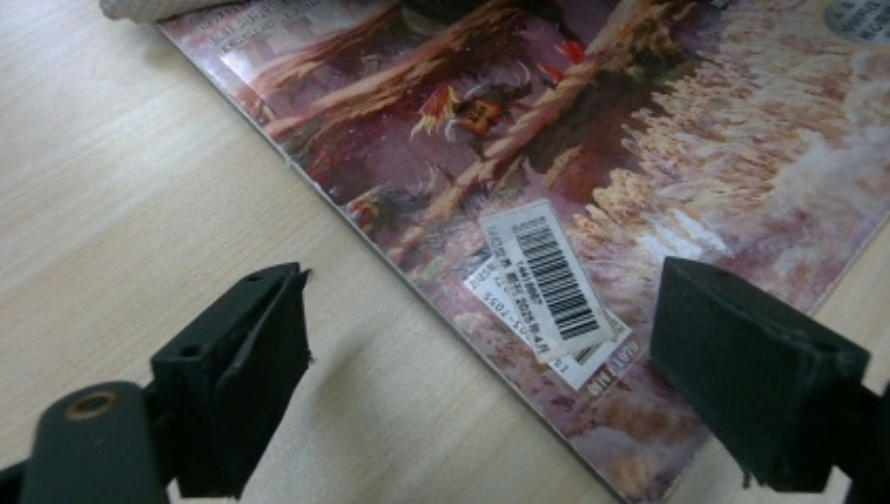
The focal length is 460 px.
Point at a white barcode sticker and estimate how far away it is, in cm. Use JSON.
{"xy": [548, 288], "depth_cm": 10.9}
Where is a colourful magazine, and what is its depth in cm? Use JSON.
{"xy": [666, 129], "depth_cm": 12.9}
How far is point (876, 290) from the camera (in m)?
0.111
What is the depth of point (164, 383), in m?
0.062
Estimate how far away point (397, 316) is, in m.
0.116
